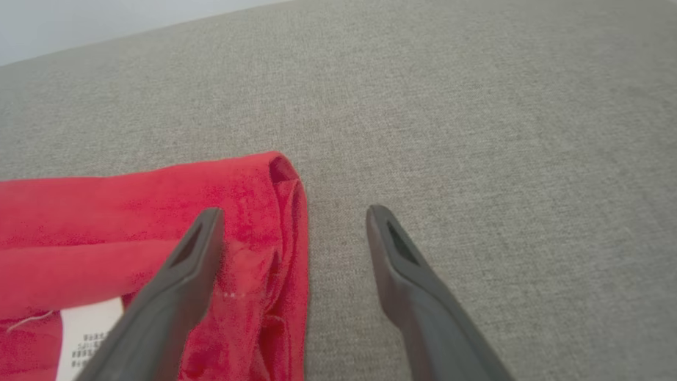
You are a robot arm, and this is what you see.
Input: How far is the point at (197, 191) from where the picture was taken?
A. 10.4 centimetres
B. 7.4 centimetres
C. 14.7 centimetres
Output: C. 14.7 centimetres
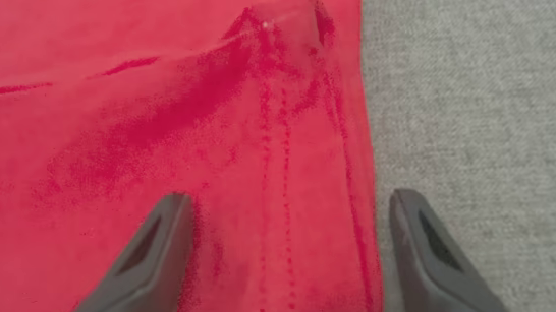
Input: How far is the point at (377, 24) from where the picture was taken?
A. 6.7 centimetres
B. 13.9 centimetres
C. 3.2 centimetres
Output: B. 13.9 centimetres
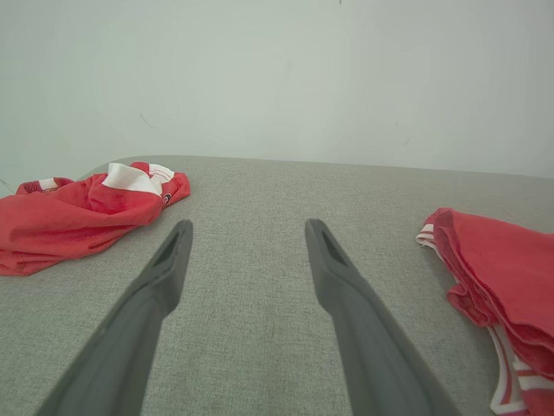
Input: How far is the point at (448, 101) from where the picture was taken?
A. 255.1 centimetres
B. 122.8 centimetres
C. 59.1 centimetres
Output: C. 59.1 centimetres
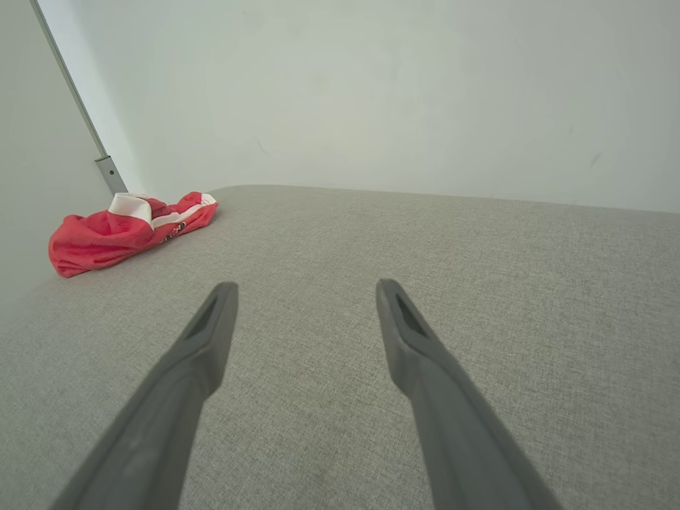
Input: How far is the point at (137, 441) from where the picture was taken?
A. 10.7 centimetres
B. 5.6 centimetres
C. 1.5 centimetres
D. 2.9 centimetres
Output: B. 5.6 centimetres
